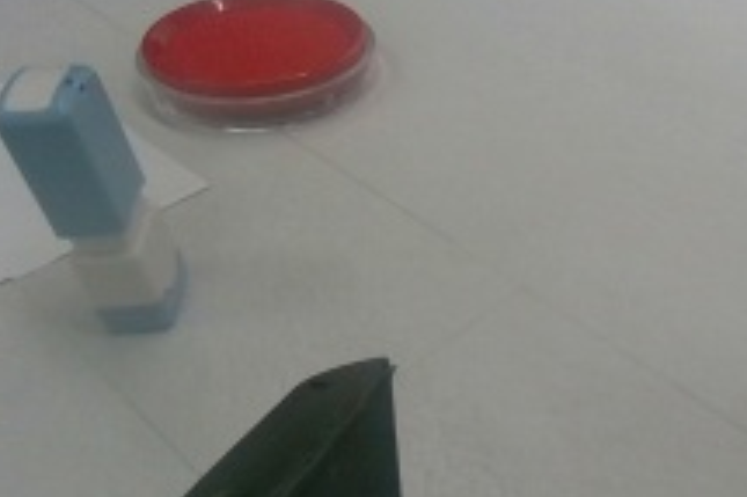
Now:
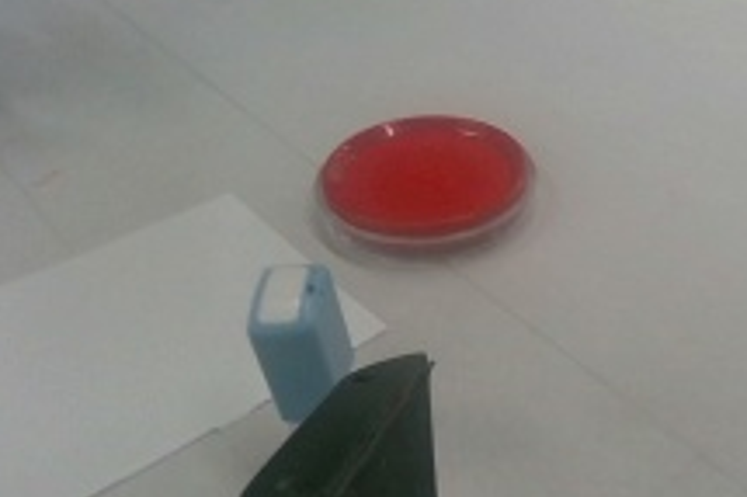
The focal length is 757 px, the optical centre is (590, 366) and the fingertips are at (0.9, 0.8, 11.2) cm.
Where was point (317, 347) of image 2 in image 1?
[80, 147]
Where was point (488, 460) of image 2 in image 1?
[302, 297]
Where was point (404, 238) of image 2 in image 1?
[226, 98]
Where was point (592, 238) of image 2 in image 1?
[432, 103]
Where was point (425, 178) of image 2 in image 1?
[253, 44]
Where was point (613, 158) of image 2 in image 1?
[460, 33]
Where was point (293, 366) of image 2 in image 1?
[59, 174]
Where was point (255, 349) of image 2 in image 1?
[9, 150]
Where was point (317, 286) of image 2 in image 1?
[78, 81]
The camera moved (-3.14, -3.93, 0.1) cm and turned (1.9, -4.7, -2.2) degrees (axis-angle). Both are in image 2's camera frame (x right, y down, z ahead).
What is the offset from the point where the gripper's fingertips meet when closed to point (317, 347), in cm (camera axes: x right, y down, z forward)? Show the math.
Same point in image 1: (80, 147)
Lens distortion: small
Without the rotation = (80, 147) rotated by (-1.9, 4.7, 2.2) degrees = (177, 167)
Parallax in y = 167 − 347 = -180 px
Pixels from centre = 167 − 366 = -199 px
Depth = (focal length × move down − pixels from centre × move ahead) / parallax = (757 × (-3.93) − (-199) × 0.1) / (-180) = (-2975.01 − (-19.9)) / (-180) = -2955.11 / (-180) = 16.4 cm
Right of the camera = (x − centre x) × depth / focal length = (317 − 590) × 16.4 / 757 = -5.9 cm
Down from the camera = (y − centre y) × depth / focal length = (347 − 366) × 16.4 / 757 = -0.4 cm
Offset = (right, down, depth) − fingertips = (-5.9, -0.4, 16.4) − (0.9, 0.8, 11.2) = (-6.8, -1.2, 5.2) cm
Between the fingers? no
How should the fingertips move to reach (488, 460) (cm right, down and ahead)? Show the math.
Same point in image 1: (302, 297)
Lens distortion: small
Without the rotation = (302, 297) rotated by (-1.9, 4.7, 2.2) degrees = (374, 314)
Parallax in y = 314 − 460 = -146 px
Pixels from centre = 314 − 366 = -52 px
Depth = (focal length × move down − pixels from centre × move ahead) / parallax = (757 × (-3.93) − (-52) × 0.1) / (-146) = (-2975.01 − (-5.2)) / (-146) = -2969.81 / (-146) = 20.3 cm
Right of the camera = (x − centre x) × depth / focal length = (488 − 590) × 20.3 / 757 = -2.7 cm
Down from the camera = (y − centre y) × depth / focal length = (460 − 366) × 20.3 / 757 = 2.5 cm
Offset = (right, down, depth) − fingertips = (-2.7, 2.5, 20.3) − (0.9, 0.8, 11.2) = (-3.6, 1.7, 9.1) cm
Between the fingers? no
